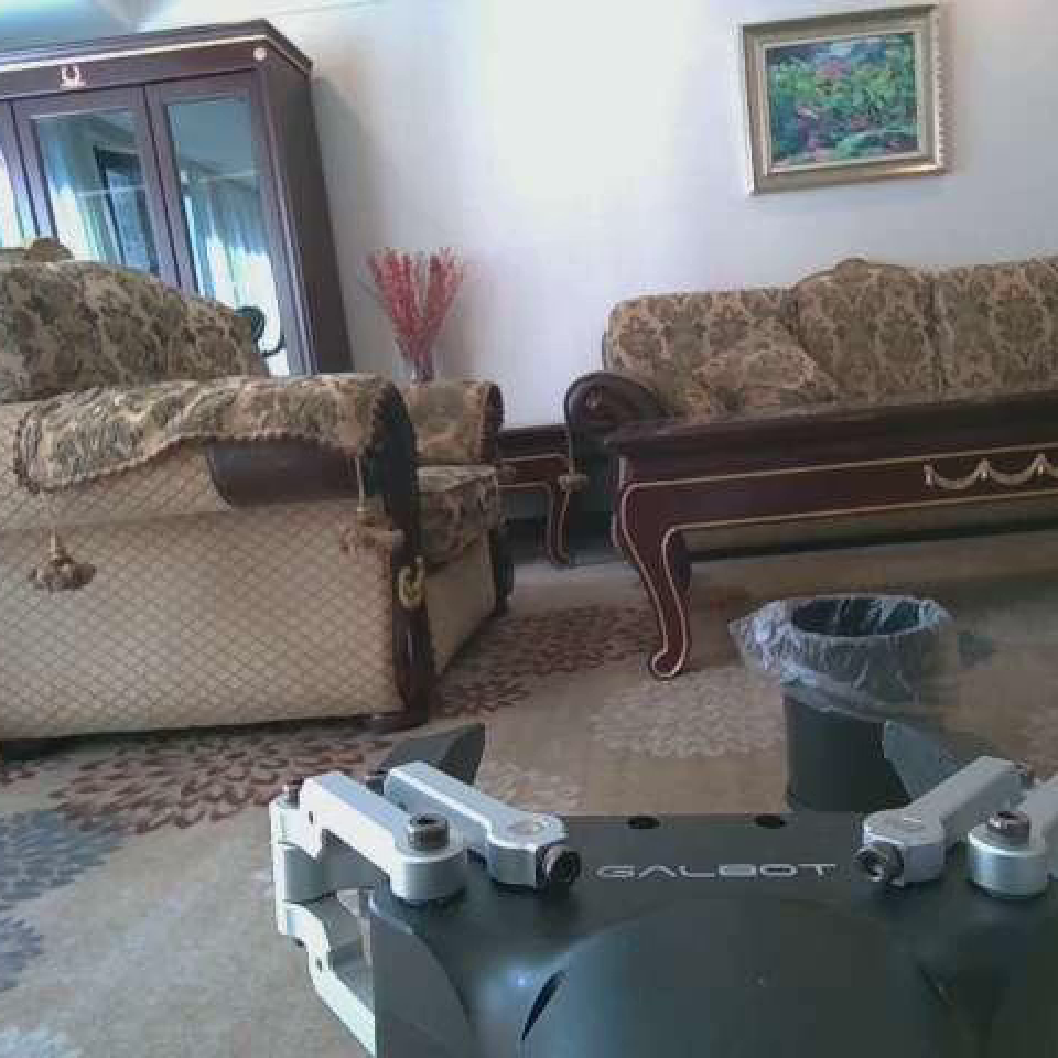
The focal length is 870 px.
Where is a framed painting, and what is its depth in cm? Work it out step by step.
Pixel: (843, 95)
Edges: (747, 108), (942, 86)
Apparent span = sqrt((942 - 747)^2 + (108 - 86)^2) = 196 px
Physical span: about 78.7 cm
Depth = focal length * physical span / apparent span = 870 * 78.7 / 196 = 349.3 cm
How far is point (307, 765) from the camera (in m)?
1.53
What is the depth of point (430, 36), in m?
3.54
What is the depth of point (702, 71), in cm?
352.8
